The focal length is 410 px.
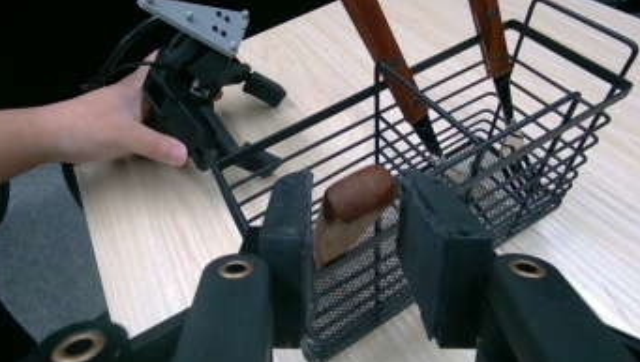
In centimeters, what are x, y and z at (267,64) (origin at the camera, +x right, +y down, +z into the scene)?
(-6.1, -13.6, 47.3)

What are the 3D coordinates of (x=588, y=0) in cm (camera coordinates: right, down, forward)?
(31.8, -21.4, 47.7)

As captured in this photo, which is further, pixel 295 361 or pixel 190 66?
pixel 190 66

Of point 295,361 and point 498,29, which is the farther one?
point 295,361

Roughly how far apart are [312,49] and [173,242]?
0.278 metres

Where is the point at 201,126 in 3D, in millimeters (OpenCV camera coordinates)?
(-91, -42, 312)

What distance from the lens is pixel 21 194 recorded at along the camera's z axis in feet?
4.240

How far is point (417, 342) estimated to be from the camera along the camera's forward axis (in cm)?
26.2

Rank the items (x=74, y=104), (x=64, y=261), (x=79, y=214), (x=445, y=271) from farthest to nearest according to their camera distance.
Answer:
(x=79, y=214) → (x=64, y=261) → (x=74, y=104) → (x=445, y=271)

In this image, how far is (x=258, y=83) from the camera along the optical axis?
1.307ft

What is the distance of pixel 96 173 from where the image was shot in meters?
0.395

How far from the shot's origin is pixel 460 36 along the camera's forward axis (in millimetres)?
461

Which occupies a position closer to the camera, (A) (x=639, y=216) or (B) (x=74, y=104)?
(A) (x=639, y=216)

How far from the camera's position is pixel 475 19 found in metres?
0.231

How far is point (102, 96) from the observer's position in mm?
328

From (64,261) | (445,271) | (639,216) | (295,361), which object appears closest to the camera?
(445,271)

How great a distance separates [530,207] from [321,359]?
0.165 metres

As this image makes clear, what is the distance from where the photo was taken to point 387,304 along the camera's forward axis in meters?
0.249

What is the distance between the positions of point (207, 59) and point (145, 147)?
86mm

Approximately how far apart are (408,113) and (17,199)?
1458mm

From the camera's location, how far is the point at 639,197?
30.7 centimetres

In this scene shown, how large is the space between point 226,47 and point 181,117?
2.55 inches

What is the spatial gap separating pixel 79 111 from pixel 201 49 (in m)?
0.111
